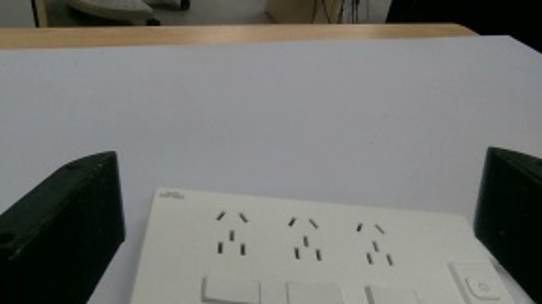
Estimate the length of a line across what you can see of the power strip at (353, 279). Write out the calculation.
Physical size ≈ 20.7 cm
Endpoints: (138, 264), (504, 290)
Apparent size = √((504 - 138)² + (290 - 264)²) = 367 px
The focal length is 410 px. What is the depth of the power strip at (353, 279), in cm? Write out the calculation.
Depth = focal length · physical size / apparent size = 410 · 20.7 / 367 = 23.1 cm
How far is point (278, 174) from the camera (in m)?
0.321
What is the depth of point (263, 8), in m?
2.207
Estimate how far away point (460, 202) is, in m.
0.332
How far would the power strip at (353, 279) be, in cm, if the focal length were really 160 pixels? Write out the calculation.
Depth = focal length · physical size / apparent size = 160 · 20.7 / 367 = 9.0 cm
